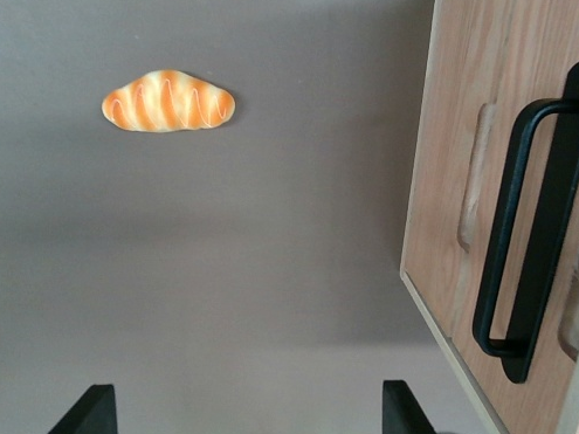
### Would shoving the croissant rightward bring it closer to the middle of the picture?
Yes.

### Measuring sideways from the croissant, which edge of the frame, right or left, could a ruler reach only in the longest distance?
Right.

